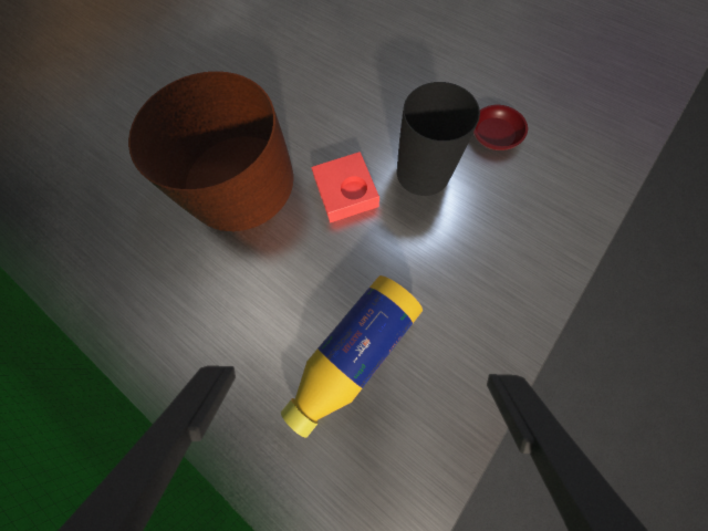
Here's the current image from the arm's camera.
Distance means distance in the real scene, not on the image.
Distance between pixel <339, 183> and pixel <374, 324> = 16.2 cm
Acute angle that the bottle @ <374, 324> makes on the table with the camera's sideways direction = 50 deg
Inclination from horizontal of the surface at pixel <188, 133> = 88 deg
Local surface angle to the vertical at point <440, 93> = 0 deg
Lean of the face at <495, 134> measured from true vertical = 90 deg
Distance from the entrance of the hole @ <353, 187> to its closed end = 0.9 cm
